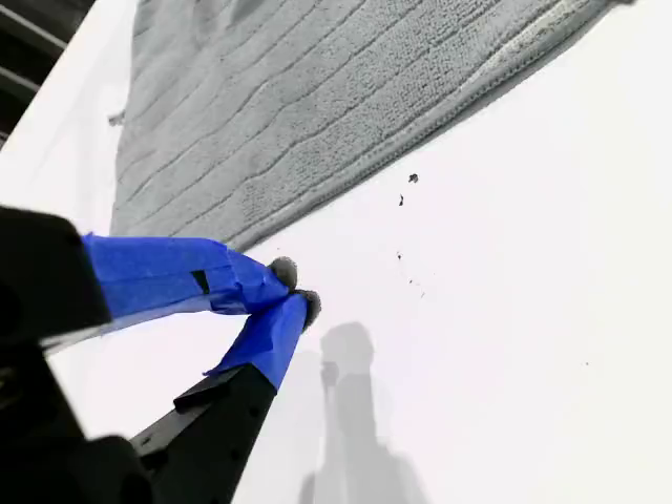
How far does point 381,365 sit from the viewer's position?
0.484 feet

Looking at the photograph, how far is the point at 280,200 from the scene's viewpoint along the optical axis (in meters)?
0.204

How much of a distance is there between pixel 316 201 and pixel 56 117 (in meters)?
0.418

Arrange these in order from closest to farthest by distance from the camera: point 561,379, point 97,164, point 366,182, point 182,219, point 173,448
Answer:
point 173,448 → point 561,379 → point 366,182 → point 182,219 → point 97,164

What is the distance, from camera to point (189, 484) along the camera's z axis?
76 millimetres

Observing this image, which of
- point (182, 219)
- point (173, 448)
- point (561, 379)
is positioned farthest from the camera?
point (182, 219)

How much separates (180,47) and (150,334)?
19.8 centimetres

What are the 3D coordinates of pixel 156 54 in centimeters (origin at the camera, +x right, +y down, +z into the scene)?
(-13.3, -14.3, 34.6)

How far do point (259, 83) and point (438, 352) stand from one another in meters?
0.171

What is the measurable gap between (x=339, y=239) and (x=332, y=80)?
0.250 ft

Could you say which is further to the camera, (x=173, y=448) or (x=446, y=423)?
(x=446, y=423)

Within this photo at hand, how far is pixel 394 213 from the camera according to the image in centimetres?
16.2

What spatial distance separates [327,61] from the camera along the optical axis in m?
0.212

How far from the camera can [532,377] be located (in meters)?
0.118

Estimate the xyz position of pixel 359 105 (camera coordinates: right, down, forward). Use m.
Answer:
(0.008, -0.058, 0.188)

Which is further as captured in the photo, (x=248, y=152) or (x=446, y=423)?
(x=248, y=152)

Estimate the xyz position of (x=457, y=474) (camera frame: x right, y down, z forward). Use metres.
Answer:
(0.030, 0.058, 0.123)

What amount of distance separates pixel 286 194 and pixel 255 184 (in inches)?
0.96

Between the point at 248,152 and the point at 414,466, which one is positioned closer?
the point at 414,466

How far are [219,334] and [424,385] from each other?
0.101m

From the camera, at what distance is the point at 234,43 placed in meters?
0.273

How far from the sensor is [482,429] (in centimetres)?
12.2

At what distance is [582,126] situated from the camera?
0.416ft
